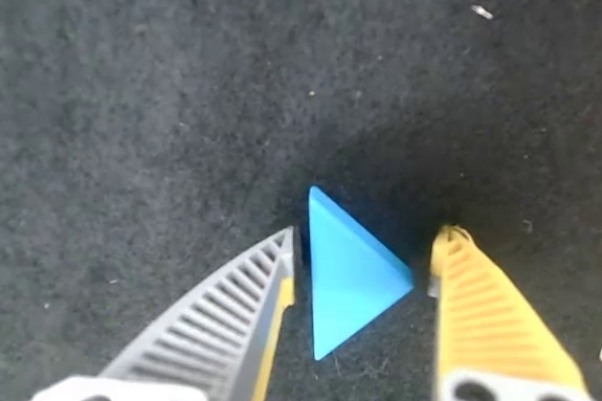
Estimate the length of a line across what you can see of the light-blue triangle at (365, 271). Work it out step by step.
True size ≈ 2.4 cm
Edge pixels: (311, 273), (411, 270)
Size in the image = √((411 - 311)² + (273 - 270)²) = 100 px
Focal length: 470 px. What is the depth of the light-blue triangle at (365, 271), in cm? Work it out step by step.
Distance from the camera = focal length · true size / size in the image = 470 · 2.4 / 100 = 11.3 cm
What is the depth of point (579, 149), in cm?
10.5
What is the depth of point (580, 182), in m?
0.109
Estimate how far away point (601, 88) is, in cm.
10.0
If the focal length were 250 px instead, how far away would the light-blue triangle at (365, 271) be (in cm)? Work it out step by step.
Distance from the camera = focal length · true size / size in the image = 250 · 2.4 / 100 = 6.0 cm
